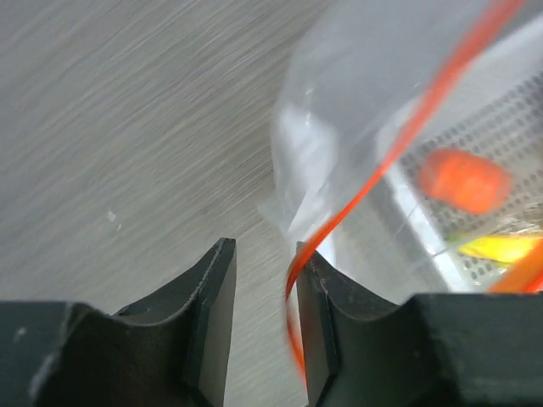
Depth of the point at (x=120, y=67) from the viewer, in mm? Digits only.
404
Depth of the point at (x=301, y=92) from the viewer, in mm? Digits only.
393
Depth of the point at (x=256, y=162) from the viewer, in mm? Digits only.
401
